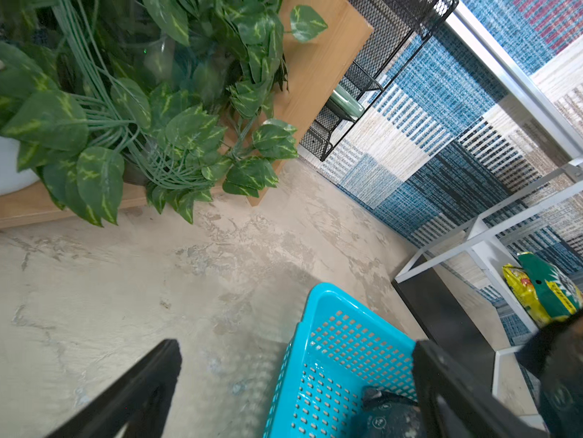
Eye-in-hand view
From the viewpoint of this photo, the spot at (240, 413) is 26.8 cm away.
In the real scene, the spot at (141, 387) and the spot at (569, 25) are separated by 69.4 cm, point to point.
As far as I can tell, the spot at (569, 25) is 38.9 cm from the camera.
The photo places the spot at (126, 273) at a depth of 28.4 cm.
